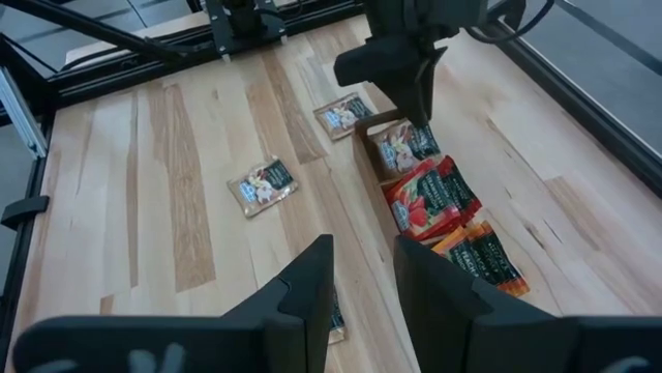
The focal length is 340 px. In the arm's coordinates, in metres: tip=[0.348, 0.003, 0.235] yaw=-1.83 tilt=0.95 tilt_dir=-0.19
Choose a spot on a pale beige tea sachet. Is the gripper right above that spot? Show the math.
Pale beige tea sachet: pixel (398, 147)
Spot straight below the gripper: (371, 355)
Gap right in the picture ≈ 0.044 m
Gap up in the picture ≈ 0.206 m
Picture right, in the arm's axes = (cos(yaw), sin(yaw)) = (cos(-1.83), sin(-1.83)) = (-0.256, -0.967)
Picture up, in the arm's axes = (-sin(yaw), cos(yaw)) = (0.967, -0.256)
Move = gap right × picture right + gap up × picture up = 0.044 × (-0.256, -0.967) + 0.206 × (0.967, -0.256) = (0.188, -0.095) m
New position = tip + move = (0.348, 0.003) + (0.188, -0.095) = (0.536, -0.092) m
Length of the move = √(0.188² + (-0.095)²) = 0.211 m
Lined up (within 0.02 m)? 0.211 ≥ 0.02, so no
